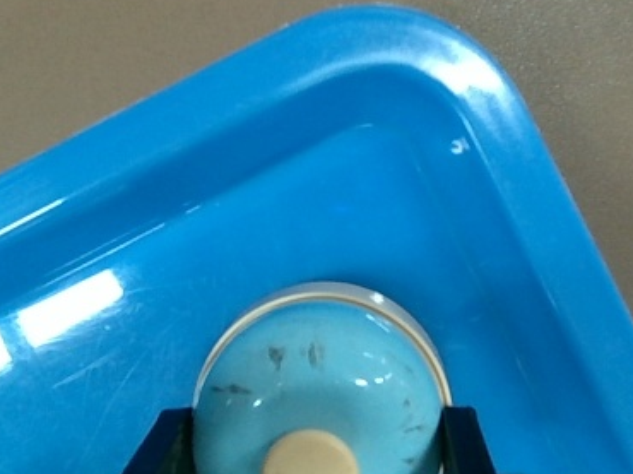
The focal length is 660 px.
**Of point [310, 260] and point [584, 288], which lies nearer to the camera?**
point [584, 288]

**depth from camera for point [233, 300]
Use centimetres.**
17.7

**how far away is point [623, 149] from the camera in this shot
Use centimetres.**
16.7

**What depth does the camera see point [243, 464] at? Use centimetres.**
13.7

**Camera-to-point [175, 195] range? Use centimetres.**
16.4

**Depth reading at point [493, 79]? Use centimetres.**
13.8

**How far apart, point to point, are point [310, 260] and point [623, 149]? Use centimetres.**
8.7

